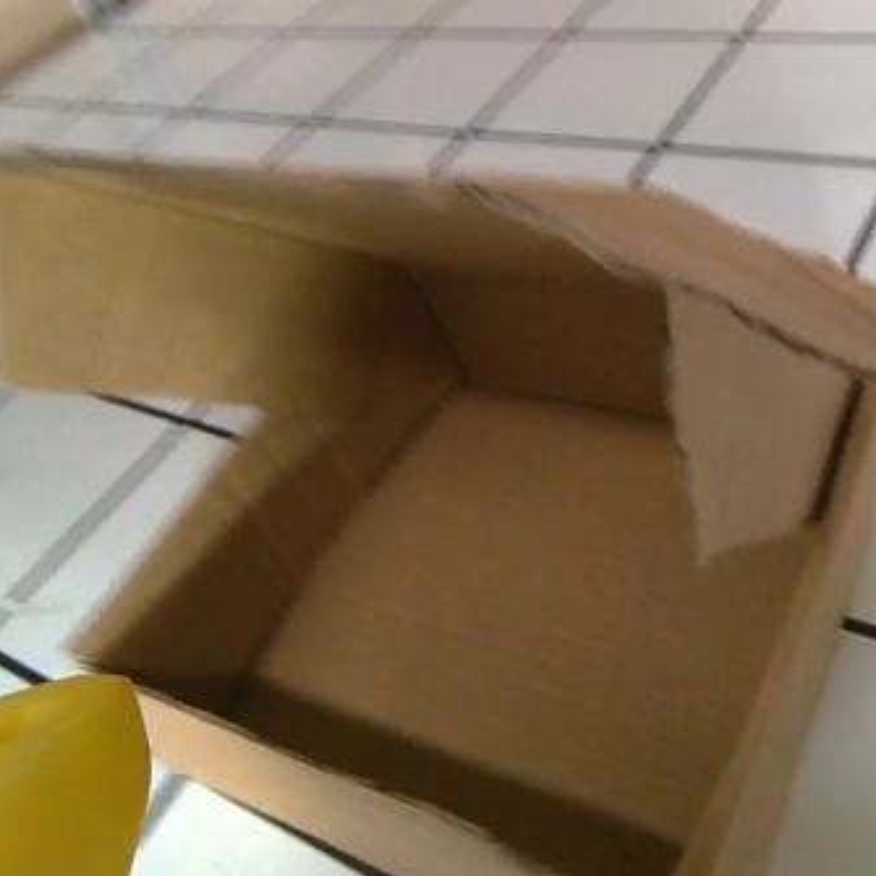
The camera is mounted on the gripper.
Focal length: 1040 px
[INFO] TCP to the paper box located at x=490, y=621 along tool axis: 5.8 in
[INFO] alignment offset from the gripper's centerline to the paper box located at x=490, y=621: 0.2 in to the left and 4.6 in down
